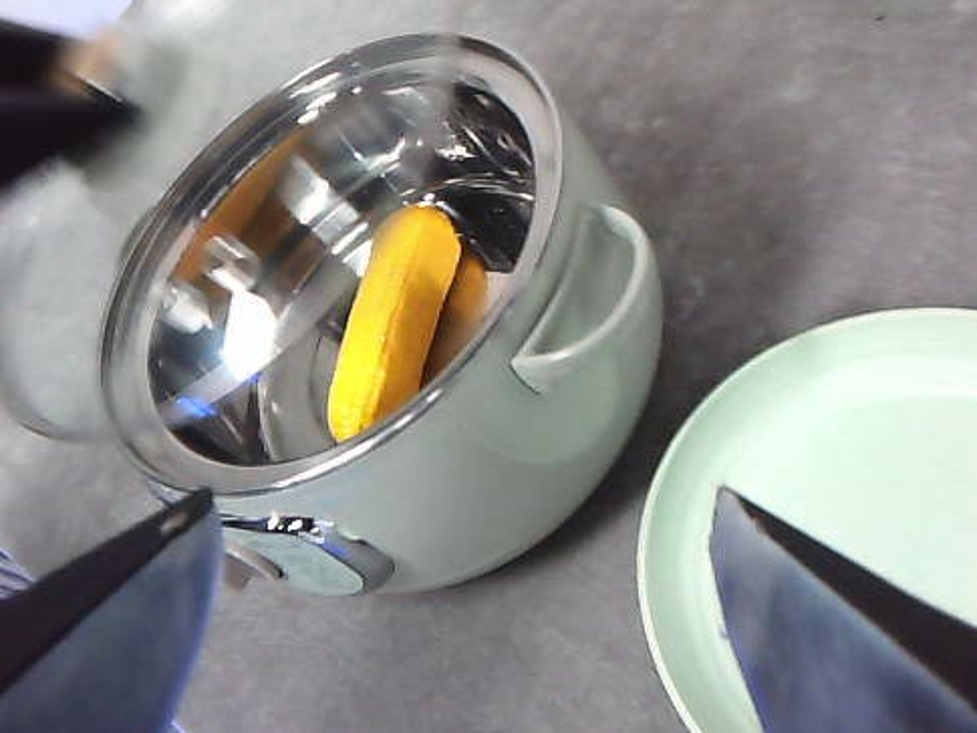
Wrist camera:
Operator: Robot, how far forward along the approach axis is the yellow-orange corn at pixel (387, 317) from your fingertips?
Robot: 27.4 centimeters
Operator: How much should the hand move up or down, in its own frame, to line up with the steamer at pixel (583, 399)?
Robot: Down by 8.0 centimeters
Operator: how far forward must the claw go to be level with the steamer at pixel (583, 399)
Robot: 20.8 centimeters
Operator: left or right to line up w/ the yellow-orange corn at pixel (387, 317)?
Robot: Left
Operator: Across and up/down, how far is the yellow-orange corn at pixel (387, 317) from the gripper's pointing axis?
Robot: Left by 3.6 centimeters and down by 6.9 centimeters
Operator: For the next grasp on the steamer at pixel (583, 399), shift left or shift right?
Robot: Right
